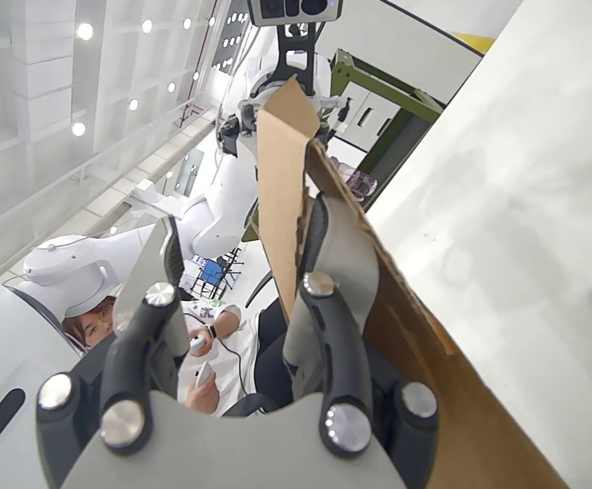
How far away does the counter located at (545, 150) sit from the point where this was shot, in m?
0.29m

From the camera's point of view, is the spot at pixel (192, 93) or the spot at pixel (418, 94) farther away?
The spot at pixel (192, 93)

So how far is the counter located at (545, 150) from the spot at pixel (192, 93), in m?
6.95m

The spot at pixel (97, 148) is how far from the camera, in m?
4.55m

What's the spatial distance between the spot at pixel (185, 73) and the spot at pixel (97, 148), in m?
2.45m

